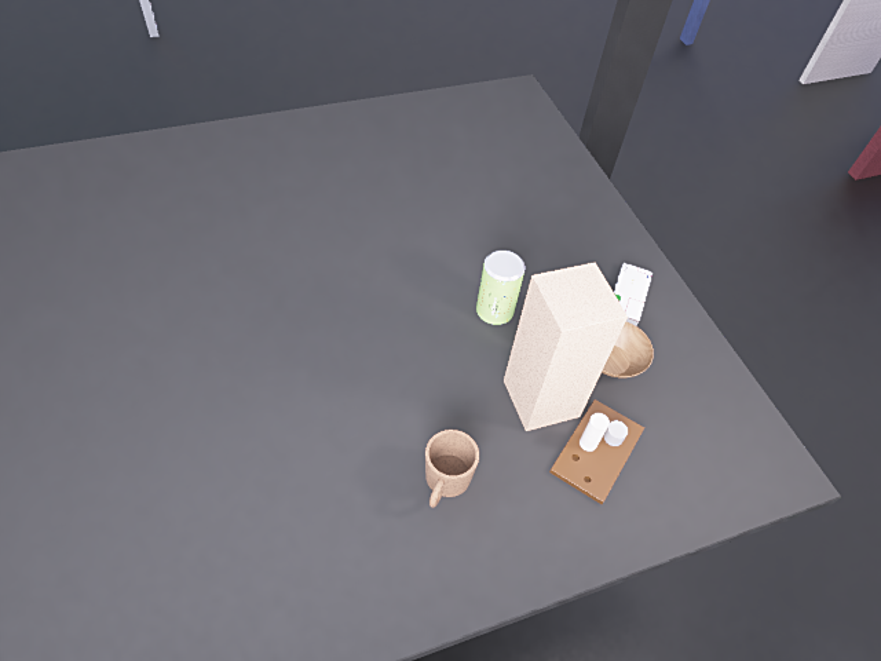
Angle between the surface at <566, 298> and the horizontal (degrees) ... 0 degrees
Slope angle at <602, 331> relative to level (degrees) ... 90 degrees
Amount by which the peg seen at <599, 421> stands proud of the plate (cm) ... 6.8 centimetres
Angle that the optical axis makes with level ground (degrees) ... 53 degrees
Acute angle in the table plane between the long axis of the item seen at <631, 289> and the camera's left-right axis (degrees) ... 68 degrees
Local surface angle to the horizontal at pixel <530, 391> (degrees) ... 90 degrees
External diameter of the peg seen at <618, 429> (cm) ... 3.0 centimetres
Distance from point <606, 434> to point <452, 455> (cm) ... 23.6 centimetres
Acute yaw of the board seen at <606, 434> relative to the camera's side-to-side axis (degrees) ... 56 degrees
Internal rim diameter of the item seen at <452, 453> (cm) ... 6.5 centimetres
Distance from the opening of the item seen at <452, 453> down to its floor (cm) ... 6.2 centimetres
